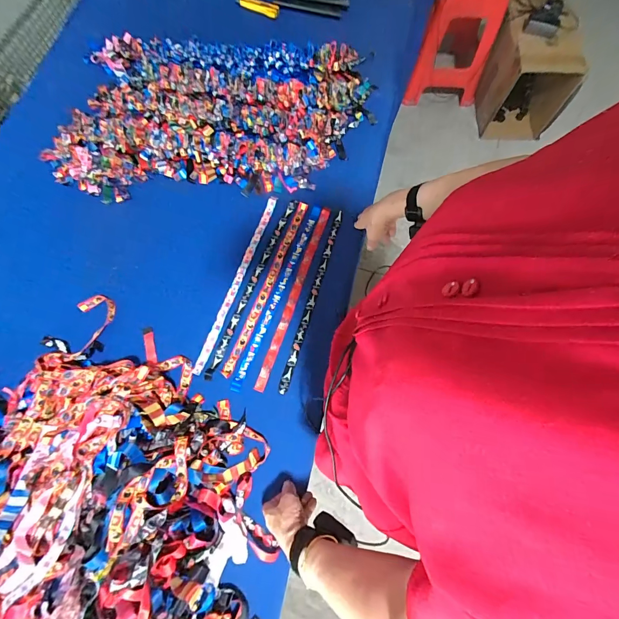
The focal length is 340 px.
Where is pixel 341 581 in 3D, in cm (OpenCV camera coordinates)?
(3.7, 31.2, 39.3)

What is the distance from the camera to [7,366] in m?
0.699

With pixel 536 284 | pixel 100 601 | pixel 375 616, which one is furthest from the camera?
pixel 100 601

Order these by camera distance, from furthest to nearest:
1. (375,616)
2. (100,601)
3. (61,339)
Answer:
1. (61,339)
2. (100,601)
3. (375,616)

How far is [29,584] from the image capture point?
1.805ft

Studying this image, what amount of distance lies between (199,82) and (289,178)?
393 millimetres

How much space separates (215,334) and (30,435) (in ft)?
1.193

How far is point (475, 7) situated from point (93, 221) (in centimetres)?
205.8

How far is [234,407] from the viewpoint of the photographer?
689 millimetres

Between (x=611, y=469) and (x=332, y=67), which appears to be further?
(x=332, y=67)

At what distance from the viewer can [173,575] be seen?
1.853 feet

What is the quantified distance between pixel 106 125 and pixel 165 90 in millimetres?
183

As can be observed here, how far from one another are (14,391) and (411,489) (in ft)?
2.562

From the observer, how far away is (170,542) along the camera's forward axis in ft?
1.873

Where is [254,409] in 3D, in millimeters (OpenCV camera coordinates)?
(-112, 203, 688)

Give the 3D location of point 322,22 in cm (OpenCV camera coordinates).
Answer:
(4.2, -93.0, 107.1)

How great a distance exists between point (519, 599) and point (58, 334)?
33.82 inches

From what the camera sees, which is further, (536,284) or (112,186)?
(112,186)

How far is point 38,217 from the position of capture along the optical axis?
0.812m

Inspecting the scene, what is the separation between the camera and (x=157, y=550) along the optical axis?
54.1 centimetres

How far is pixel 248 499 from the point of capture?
0.636 meters

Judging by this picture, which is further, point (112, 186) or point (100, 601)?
point (112, 186)

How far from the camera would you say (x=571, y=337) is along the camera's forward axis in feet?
0.528
